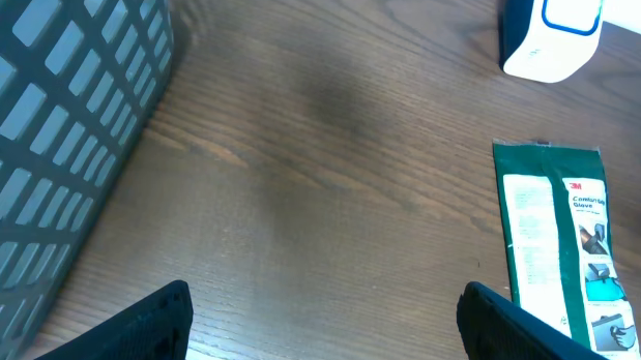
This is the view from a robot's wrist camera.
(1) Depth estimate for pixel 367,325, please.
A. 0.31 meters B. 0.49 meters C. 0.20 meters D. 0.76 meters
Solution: A. 0.31 meters
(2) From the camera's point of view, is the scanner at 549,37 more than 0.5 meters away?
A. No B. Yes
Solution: A. No
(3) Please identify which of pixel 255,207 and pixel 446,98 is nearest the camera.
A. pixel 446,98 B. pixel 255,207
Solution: B. pixel 255,207
